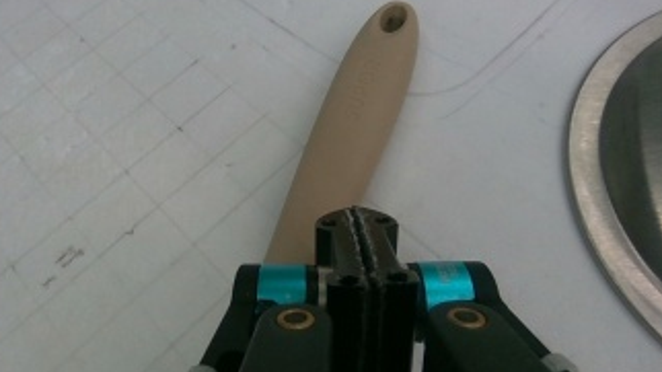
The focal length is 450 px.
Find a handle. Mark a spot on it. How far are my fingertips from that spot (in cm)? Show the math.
Where the fingertips would meet: at (341, 265), depth ≈ 11.2 cm
Handle: at (364, 95), depth ≈ 13.4 cm
Ahead = object depth - fingertip depth = 13.4 - 11.2 = 2.2 cm
Right of the fingertips ≈ 0.9 cm
Down from the fingertips ≈ -4.9 cm
Straight-line distance = sqrt(ahead^2 + right^2 + down^2) = sqrt(2.2^2 + 0.9^2 + (-4.9)^2) = 5.4 cm
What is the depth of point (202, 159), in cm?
14.8
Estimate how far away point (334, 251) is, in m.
0.089
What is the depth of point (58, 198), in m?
0.149
